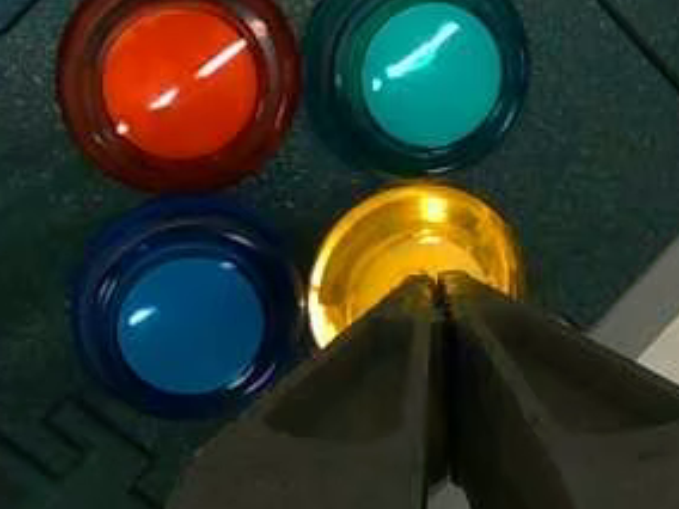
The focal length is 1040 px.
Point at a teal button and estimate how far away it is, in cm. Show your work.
Pixel: (431, 82)
Opposite edges: (381, 124), (481, 25)
Size in pixels = √((481 − 381)² + (124 − 25)²) = 141 px
Real size ≈ 1.9 cm
Distance = focal length × real size ÷ size in pixels = 1040 × 1.9 ÷ 141 = 14.0 cm
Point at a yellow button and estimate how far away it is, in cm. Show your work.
Pixel: (424, 228)
Opposite edges: (312, 279), (509, 227)
Size in pixels = √((509 − 312)² + (279 − 227)²) = 204 px
Real size ≈ 3.0 cm
Distance = focal length × real size ÷ size in pixels = 1040 × 3.0 ÷ 204 = 15.3 cm
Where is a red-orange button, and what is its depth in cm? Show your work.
Pixel: (178, 53)
Opposite edges: (101, 81), (259, 81)
Size in pixels = 259 − 101 = 158 px
Real size ≈ 2.0 cm
Distance = focal length × real size ÷ size in pixels = 1040 × 2.0 ÷ 158 = 13.2 cm
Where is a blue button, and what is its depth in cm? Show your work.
Pixel: (190, 311)
Opposite edges: (118, 326), (264, 326)
Size in pixels = 264 − 118 = 146 px
Real size ≈ 2.0 cm
Distance = focal length × real size ÷ size in pixels = 1040 × 2.0 ÷ 146 = 14.2 cm
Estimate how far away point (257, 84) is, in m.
0.137
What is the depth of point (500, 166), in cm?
15.4
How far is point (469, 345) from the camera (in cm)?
11.3
